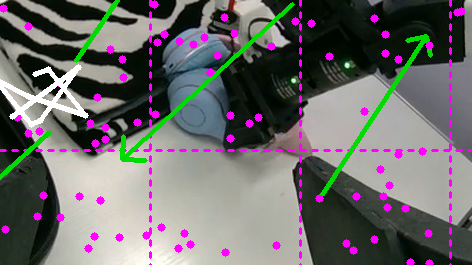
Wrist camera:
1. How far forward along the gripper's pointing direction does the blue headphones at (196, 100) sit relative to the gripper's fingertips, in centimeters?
26.6 cm.
